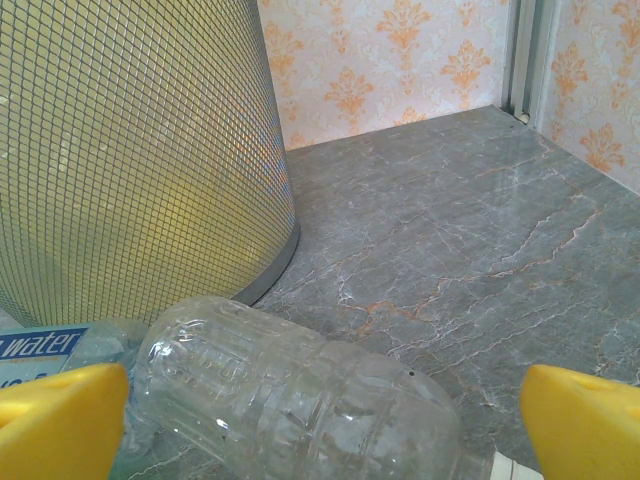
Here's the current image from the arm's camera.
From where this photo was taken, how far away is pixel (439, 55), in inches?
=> about 17.9 inches
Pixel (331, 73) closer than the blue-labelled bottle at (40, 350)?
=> no
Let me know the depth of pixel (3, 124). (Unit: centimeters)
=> about 14.4 centimeters
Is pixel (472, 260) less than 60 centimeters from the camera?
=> yes
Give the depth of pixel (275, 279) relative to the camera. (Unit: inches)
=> about 10.6 inches
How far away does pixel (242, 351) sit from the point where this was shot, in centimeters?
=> about 15.2 centimeters
